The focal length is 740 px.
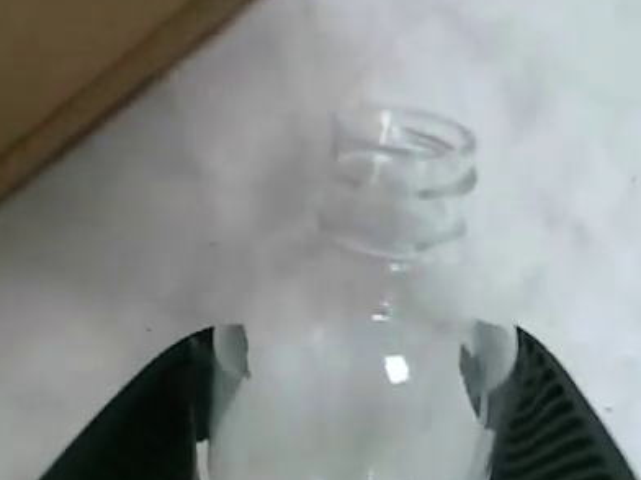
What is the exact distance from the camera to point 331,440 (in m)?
0.136

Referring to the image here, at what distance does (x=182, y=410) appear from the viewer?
111 mm

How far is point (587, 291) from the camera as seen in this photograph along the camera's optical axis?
0.414 feet

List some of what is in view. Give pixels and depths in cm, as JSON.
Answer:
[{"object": "uncapped bottle", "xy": [394, 177], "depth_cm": 12.0}]

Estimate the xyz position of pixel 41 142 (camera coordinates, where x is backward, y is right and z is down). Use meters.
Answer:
(-0.124, -0.045, -0.016)

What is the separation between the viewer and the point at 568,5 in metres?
0.108

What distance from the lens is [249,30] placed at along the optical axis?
0.115 metres

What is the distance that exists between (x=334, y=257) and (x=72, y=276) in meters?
0.047

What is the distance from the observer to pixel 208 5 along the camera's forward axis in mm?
112

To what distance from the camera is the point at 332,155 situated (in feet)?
0.398

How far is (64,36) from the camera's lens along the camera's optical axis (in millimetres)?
117

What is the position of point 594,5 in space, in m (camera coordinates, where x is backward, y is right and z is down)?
(-0.108, 0.040, -0.035)

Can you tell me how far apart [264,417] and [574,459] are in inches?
2.22

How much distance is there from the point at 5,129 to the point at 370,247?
0.062 metres

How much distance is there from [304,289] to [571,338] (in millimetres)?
49
